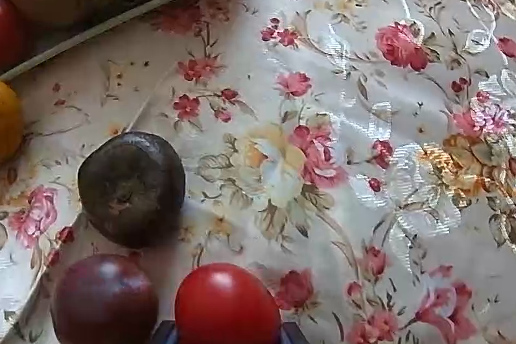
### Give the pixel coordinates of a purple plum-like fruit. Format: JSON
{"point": [104, 311]}

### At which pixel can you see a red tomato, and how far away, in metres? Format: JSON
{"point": [227, 317], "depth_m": 0.13}

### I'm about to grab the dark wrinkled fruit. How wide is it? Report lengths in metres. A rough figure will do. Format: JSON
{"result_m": 0.04}

